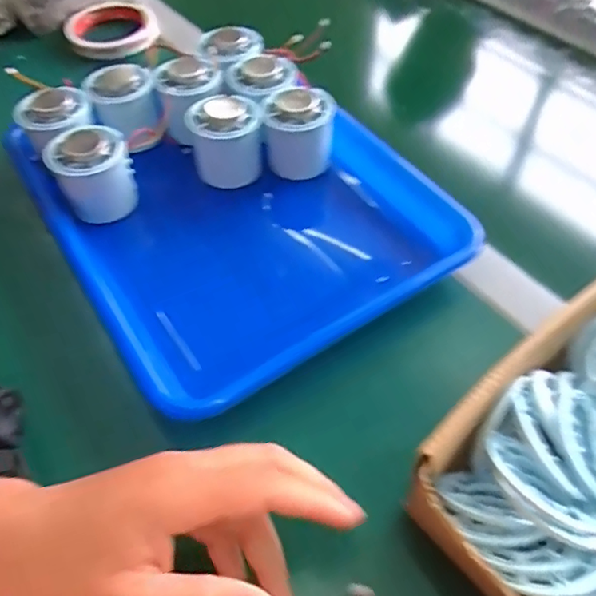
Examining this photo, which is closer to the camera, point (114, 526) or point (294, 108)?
point (114, 526)

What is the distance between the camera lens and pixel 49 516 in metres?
0.23

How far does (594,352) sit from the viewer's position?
1.015 feet

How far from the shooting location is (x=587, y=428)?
0.887 ft

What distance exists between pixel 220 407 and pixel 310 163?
22.5 cm

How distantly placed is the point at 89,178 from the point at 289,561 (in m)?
0.29

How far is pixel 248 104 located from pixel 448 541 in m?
0.34

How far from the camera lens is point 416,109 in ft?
4.09

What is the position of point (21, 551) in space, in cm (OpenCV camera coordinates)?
(-11.2, 10.3, 22.6)

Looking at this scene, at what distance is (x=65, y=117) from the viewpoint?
421 millimetres

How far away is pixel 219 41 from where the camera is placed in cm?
47.7

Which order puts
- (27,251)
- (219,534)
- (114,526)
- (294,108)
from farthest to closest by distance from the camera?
(27,251) → (294,108) → (219,534) → (114,526)

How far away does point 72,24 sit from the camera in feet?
1.95

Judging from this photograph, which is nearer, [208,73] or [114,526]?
[114,526]

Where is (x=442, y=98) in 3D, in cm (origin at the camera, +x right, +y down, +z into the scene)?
(31.9, -44.1, 123.2)

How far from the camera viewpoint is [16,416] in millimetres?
300

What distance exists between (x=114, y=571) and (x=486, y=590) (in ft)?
0.49

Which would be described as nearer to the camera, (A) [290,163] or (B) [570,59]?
(A) [290,163]

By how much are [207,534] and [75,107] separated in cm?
33.7

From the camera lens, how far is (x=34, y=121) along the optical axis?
1.405 ft

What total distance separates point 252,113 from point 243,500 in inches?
11.95

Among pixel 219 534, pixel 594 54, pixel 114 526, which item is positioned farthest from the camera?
pixel 594 54

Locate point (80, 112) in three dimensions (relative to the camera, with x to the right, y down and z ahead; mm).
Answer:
(-170, -145, 435)
